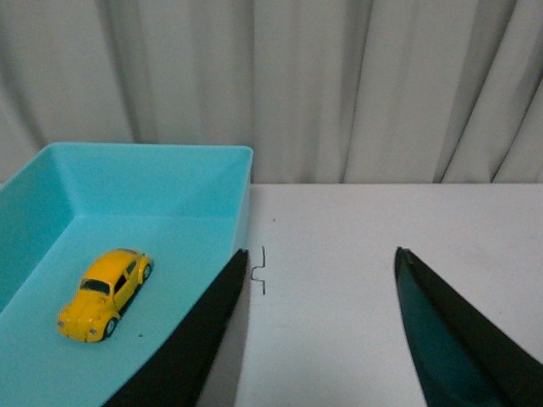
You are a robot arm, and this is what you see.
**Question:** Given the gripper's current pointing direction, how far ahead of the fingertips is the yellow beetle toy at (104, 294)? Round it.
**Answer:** 19 centimetres from the fingertips.

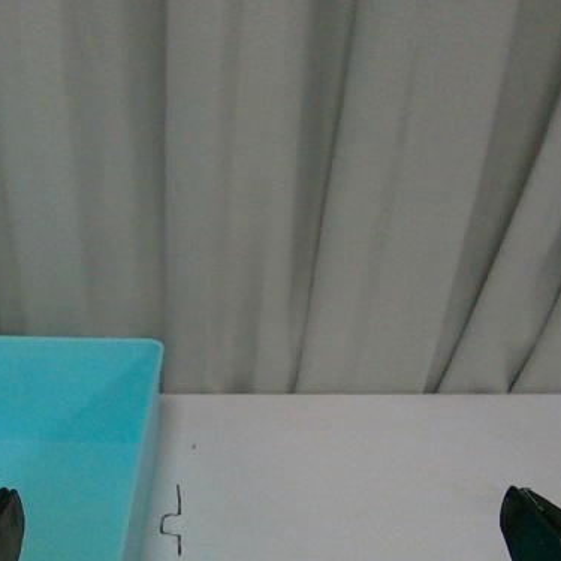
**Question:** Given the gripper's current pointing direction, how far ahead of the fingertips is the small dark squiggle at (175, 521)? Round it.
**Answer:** 25 centimetres from the fingertips.

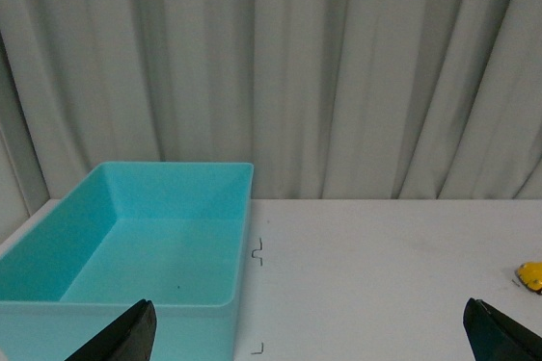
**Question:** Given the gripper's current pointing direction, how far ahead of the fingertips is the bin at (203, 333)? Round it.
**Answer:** 17 centimetres from the fingertips.

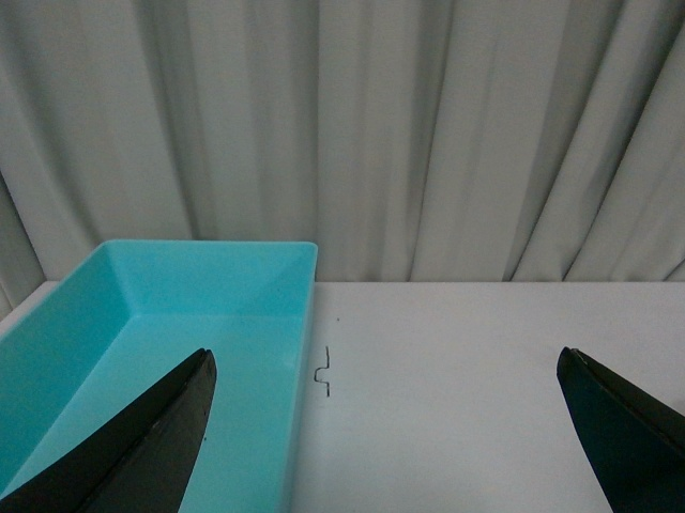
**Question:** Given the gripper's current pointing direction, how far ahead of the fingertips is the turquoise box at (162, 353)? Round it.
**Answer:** 28 centimetres from the fingertips.

